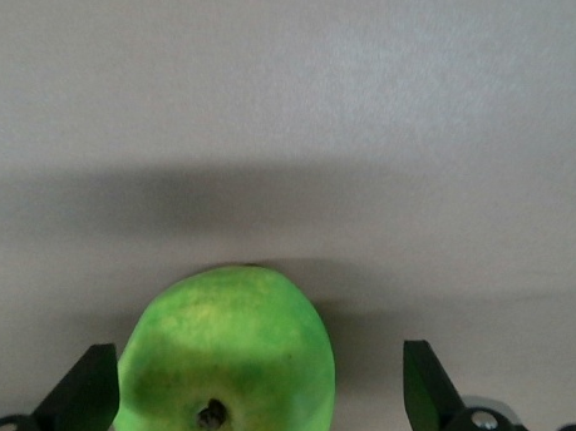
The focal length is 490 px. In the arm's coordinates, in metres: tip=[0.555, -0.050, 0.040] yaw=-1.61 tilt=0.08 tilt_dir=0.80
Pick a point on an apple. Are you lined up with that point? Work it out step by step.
Apple: at (227, 367)
Where the gripper would land: (260, 351)
Gap right in the image ≈ -0.008 m
Gap up in the image ≈ 0.003 m
Image right, in the arm's axes = (cos(yaw), sin(yaw)) = (cos(-1.61), sin(-1.61)) = (-0.039, -0.999)
Image up, in the arm's axes = (-sin(yaw), cos(yaw)) = (0.999, -0.039)
Move = gap right * image right + gap up * image up = -0.008 * (-0.039, -0.999) + 0.003 * (0.999, -0.039) = (0.003, 0.008) m
Target = tip + move = (0.555, -0.050) + (0.003, 0.008) = (0.558, -0.042) m
Length of the move = sqrt(0.003^2 + 0.008^2) = 0.009 m
Lined up (within 0.02 m)? 0.009 < 0.02, so yes
